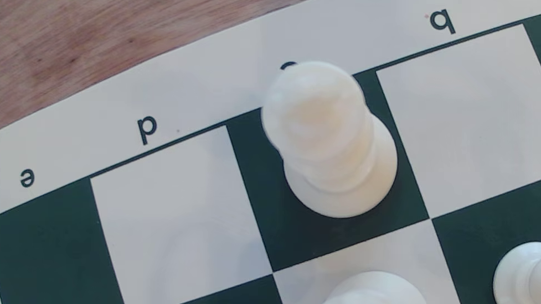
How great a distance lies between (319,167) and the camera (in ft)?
0.392

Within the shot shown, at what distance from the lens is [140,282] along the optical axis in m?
0.159

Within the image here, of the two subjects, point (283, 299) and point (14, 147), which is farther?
point (14, 147)

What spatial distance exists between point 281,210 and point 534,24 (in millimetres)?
75

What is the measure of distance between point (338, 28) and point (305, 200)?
43 millimetres

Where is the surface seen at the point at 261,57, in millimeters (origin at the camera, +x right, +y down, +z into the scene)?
(-2, -23, 163)

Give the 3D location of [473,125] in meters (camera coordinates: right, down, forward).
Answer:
(0.046, -0.006, 0.150)

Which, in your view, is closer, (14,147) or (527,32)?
(527,32)

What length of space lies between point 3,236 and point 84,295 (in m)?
0.030

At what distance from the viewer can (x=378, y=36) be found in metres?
0.159

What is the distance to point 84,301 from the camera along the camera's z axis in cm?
16.1

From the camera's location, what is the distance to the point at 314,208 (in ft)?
0.497

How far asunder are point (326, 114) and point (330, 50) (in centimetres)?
6.3

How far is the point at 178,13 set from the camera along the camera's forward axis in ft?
0.560

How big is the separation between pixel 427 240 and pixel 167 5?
0.088 meters

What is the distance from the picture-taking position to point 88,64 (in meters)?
0.173

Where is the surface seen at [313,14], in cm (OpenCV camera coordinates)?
(1.0, -3.4, 16.3)

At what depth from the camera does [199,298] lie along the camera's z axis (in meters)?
0.155

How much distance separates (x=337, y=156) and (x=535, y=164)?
6.0 centimetres

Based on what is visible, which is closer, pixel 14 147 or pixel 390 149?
pixel 390 149

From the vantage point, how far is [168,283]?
157 mm
